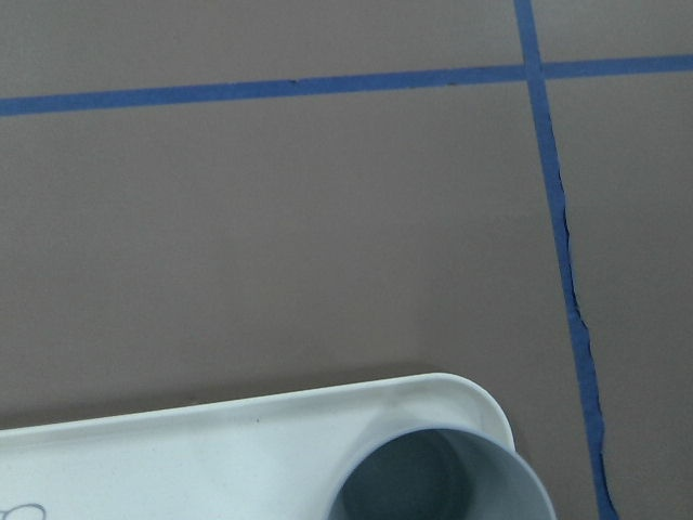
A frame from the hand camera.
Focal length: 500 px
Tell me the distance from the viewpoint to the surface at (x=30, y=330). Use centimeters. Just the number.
24.6
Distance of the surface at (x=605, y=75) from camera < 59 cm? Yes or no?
yes
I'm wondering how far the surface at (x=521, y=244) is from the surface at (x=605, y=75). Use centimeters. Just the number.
11.1
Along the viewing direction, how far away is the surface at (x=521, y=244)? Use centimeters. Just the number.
26.5
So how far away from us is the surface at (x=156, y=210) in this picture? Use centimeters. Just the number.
25.9
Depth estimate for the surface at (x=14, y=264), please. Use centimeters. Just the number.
25.1
